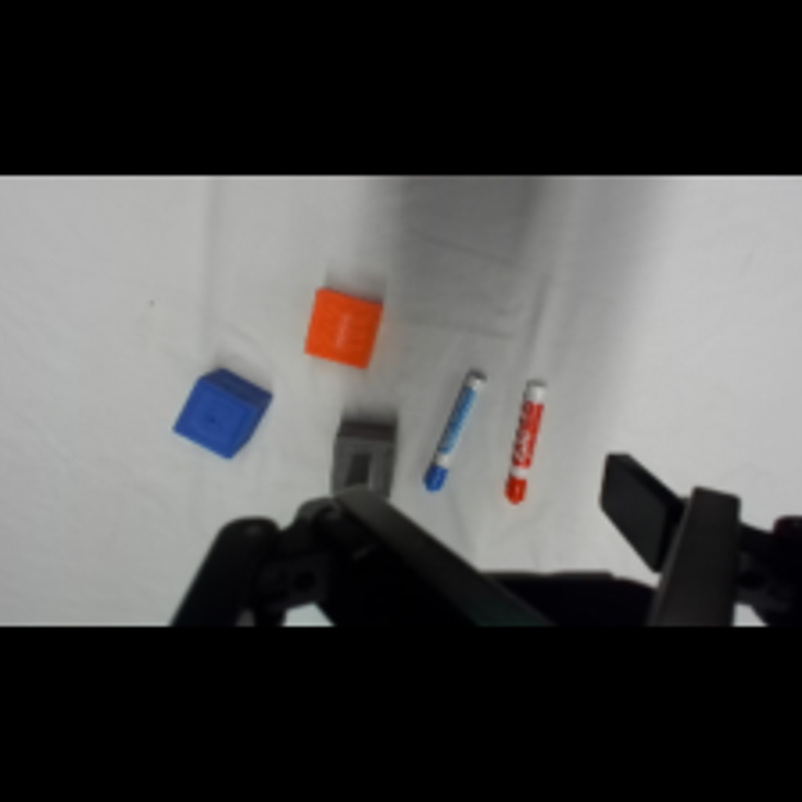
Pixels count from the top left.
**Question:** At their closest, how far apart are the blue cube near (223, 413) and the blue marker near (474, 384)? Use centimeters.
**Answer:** 16cm.

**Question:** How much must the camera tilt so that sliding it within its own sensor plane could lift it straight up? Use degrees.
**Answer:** 77°.

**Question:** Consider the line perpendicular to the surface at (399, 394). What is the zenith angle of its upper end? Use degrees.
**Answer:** 0°.

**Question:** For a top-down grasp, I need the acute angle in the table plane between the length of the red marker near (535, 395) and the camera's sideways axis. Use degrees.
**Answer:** 81°.

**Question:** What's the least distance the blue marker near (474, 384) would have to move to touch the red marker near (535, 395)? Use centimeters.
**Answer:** 4cm.

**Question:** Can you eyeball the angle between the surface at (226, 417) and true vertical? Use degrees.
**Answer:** 88°.

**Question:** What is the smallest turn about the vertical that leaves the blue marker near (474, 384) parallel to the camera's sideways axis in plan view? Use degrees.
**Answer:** 69°.

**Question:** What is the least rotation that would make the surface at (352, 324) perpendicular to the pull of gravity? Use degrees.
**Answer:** 1°.

